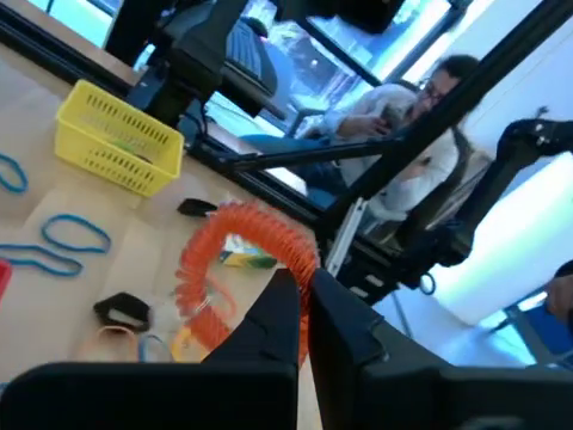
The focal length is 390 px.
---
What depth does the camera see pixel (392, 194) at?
Roughly 1.32 metres from the viewpoint.
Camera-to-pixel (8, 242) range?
Pixel (8, 242) sits about 0.34 metres away.
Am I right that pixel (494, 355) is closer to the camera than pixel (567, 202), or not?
No.
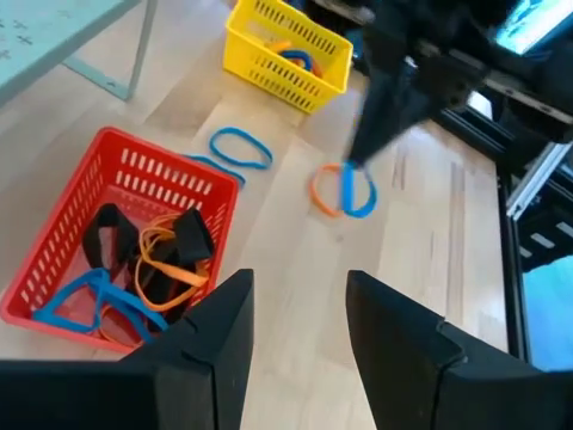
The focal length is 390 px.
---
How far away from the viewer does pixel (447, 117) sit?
Its depth is about 0.63 metres.
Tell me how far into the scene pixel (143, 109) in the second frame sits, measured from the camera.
0.38 metres.
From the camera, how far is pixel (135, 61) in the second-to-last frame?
Roughly 0.88 metres from the viewpoint.
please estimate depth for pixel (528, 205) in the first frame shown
Approximately 3.01 metres.
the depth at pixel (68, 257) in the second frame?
It's 0.28 metres away.
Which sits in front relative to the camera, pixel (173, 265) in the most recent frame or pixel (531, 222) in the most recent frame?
Pixel (173, 265) in the most recent frame is closer.
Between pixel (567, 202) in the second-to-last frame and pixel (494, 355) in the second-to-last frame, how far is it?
roughly 1.42 metres
